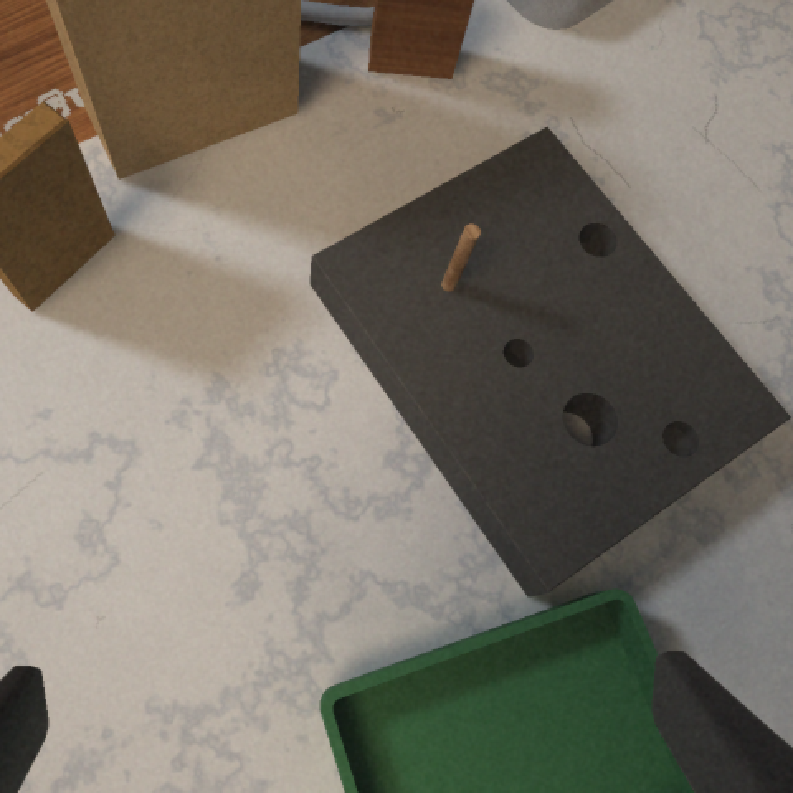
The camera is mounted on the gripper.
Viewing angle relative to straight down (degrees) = 20
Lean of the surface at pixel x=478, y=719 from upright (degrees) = 90
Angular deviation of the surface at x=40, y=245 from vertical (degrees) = 0
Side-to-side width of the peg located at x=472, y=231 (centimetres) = 0.5
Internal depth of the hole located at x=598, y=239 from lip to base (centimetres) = 1.3
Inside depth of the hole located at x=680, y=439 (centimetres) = 0.6
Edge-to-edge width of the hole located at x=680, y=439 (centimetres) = 1.1
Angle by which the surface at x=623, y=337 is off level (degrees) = 0
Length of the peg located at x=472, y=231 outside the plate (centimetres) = 3.2
